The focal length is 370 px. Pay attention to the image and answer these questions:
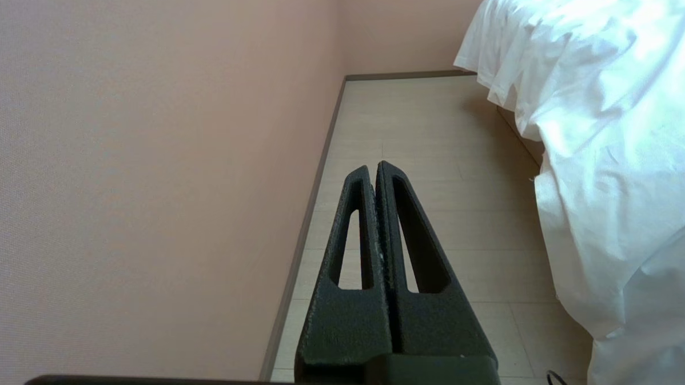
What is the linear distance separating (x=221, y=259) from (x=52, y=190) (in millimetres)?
335

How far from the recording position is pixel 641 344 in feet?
1.70

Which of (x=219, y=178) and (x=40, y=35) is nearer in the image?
(x=40, y=35)

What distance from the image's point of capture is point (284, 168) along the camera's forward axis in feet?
3.33

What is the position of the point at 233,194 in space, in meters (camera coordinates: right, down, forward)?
(-0.196, 0.004, 0.670)

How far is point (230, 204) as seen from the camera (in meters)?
0.66

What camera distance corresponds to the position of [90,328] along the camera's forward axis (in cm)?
34.0

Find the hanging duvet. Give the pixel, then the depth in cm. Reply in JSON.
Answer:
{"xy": [603, 126], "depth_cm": 52.5}

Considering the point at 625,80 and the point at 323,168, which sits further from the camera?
the point at 323,168

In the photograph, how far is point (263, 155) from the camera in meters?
0.84

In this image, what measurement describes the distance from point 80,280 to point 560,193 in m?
0.56

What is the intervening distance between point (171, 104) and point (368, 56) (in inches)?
92.11

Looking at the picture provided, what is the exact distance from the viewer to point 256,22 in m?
0.81

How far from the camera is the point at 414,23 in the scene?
8.151ft

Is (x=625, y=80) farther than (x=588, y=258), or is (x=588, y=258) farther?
(x=625, y=80)

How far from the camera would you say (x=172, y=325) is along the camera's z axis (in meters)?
0.47

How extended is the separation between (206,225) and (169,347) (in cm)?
17.8

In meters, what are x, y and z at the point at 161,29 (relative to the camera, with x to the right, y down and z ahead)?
(-0.224, -0.203, 0.460)
